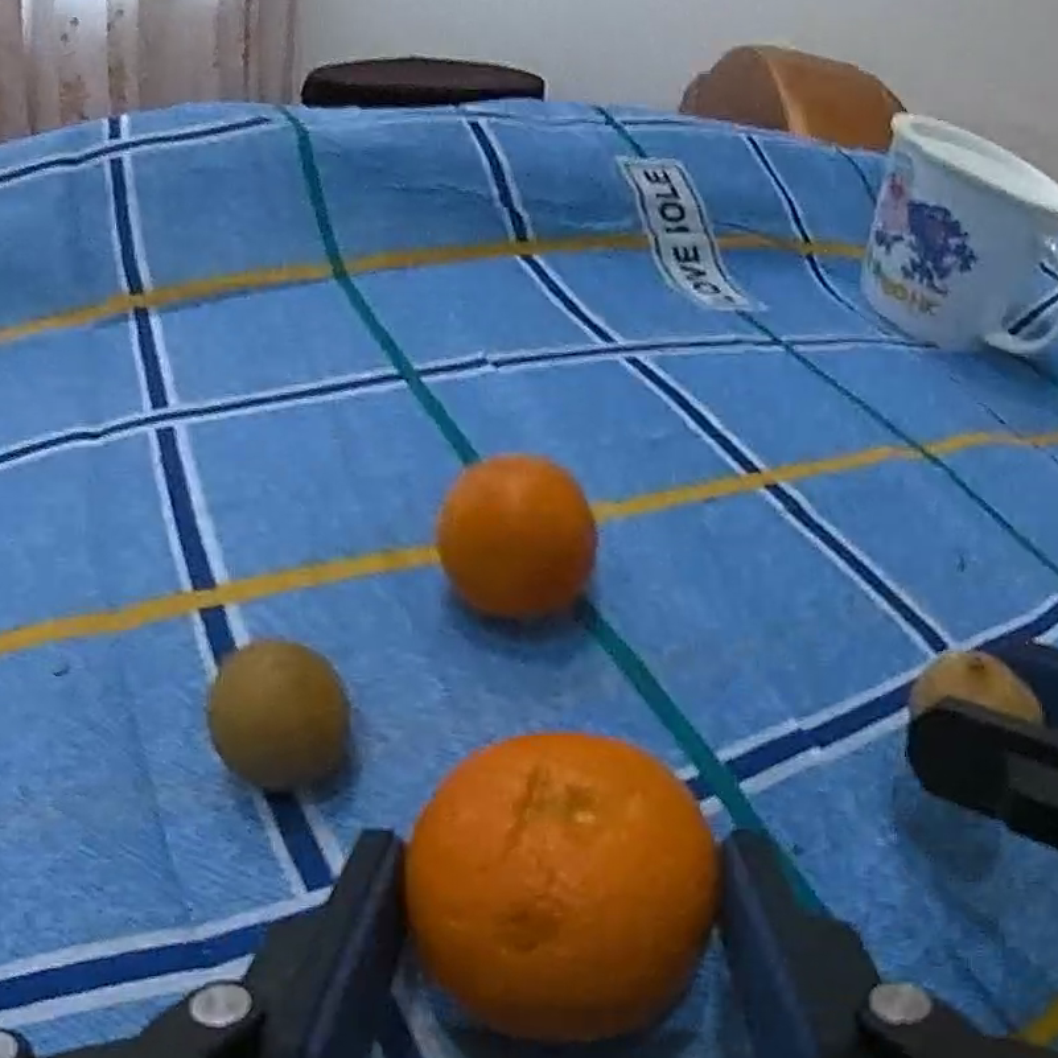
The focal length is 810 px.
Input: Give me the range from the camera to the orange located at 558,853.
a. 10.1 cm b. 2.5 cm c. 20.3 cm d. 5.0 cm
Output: a
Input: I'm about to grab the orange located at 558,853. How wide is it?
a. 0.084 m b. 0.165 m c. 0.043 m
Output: c
